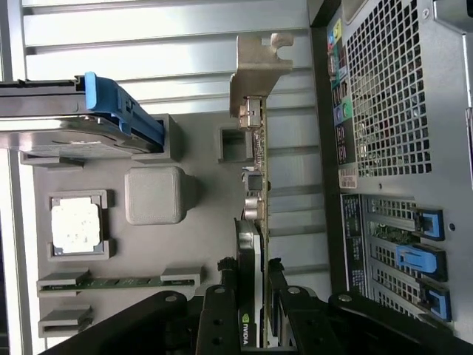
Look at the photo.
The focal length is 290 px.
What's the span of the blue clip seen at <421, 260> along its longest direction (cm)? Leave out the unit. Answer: 2.4
